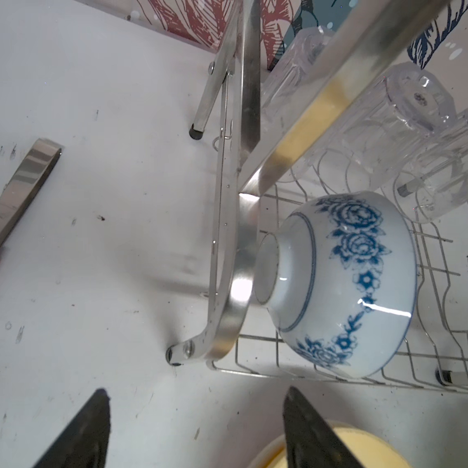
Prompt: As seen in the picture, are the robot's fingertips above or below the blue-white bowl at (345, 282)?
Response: below

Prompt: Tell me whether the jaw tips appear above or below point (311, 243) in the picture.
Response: below

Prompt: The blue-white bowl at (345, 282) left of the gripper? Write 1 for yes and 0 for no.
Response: 0

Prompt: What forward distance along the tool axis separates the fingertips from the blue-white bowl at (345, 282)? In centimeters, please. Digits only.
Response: 5.8

